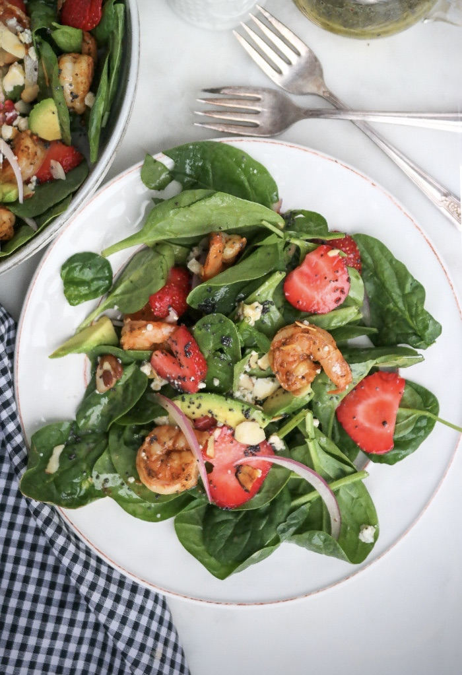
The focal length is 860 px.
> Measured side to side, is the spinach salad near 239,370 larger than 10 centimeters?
Yes
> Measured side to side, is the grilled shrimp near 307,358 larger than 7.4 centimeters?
No
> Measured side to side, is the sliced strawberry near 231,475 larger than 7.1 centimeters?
No
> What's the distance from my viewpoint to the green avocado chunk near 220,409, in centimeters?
48.0 centimeters
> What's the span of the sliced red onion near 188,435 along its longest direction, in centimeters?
6.4 centimeters
